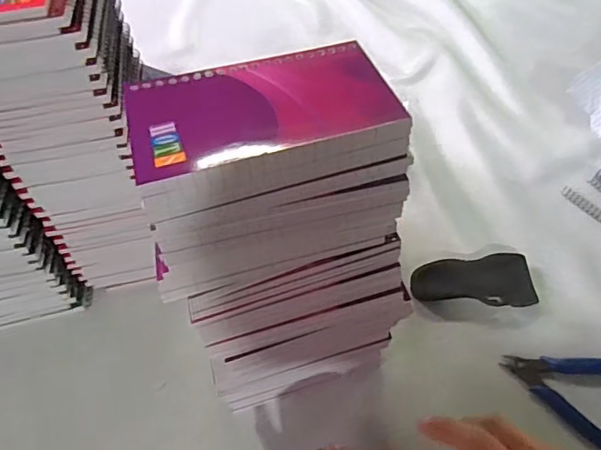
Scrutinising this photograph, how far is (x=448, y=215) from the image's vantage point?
549mm

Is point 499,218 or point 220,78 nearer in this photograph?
point 220,78

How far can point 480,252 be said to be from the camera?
1.667 ft

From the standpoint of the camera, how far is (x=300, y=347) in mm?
368

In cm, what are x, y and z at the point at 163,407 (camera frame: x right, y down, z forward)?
(-10.5, 14.5, 44.9)

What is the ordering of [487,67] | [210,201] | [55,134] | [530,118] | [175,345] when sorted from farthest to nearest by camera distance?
1. [487,67]
2. [530,118]
3. [175,345]
4. [55,134]
5. [210,201]

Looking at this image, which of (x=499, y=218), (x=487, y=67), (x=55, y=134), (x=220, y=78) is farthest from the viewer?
(x=487, y=67)

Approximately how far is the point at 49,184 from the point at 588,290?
0.480 meters

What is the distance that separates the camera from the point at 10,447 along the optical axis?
461mm

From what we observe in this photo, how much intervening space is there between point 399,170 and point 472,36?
1.836 ft

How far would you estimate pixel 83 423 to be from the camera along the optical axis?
0.457 metres

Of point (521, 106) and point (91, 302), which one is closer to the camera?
point (91, 302)

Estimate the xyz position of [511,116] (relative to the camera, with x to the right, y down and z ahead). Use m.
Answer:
(0.275, -0.142, 0.624)

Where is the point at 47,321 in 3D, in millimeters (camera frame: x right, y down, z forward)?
(-223, 86, 523)

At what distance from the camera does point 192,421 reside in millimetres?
437

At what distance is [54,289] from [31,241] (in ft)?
0.209

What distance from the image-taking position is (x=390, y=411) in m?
0.437

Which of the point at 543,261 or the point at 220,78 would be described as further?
the point at 543,261

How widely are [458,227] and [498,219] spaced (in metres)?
0.044

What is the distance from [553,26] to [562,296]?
1.808 feet

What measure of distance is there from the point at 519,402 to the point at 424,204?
0.760 ft

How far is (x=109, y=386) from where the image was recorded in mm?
472

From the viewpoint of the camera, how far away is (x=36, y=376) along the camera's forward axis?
491 millimetres
